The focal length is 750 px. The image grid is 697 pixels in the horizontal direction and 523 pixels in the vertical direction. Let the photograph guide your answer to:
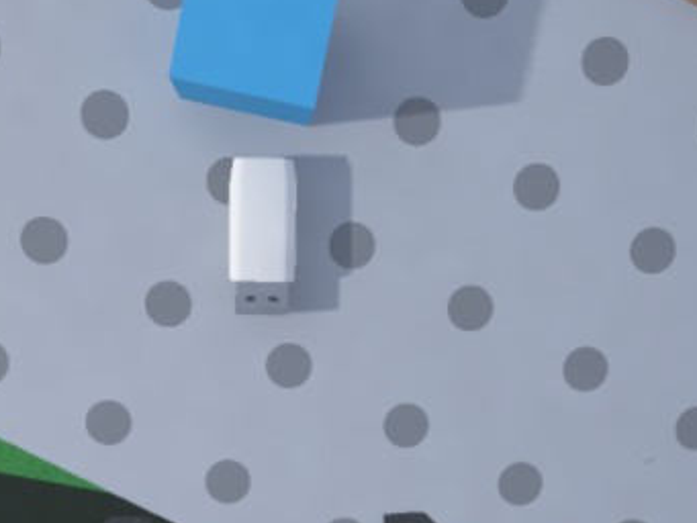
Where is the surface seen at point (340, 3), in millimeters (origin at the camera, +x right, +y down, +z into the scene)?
(-3, -67, 207)

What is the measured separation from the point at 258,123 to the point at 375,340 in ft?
0.219

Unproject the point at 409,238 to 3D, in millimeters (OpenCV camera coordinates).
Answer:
(16, -6, 210)

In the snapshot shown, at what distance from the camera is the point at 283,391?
0.676 feet

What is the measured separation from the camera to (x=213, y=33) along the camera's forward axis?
0.588 feet

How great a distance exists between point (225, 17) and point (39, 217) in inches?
2.86

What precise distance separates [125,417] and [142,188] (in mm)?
63

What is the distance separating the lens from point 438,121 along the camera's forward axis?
210 mm

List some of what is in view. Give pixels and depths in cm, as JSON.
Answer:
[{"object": "block", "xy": [252, 35], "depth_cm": 18.0}, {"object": "plug", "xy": [262, 233], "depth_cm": 19.7}]

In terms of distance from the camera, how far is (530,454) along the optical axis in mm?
214

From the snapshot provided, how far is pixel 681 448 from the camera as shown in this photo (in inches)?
8.63

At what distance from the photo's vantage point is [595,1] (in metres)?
0.215

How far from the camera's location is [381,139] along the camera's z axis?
20.9cm

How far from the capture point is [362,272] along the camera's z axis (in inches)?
8.21
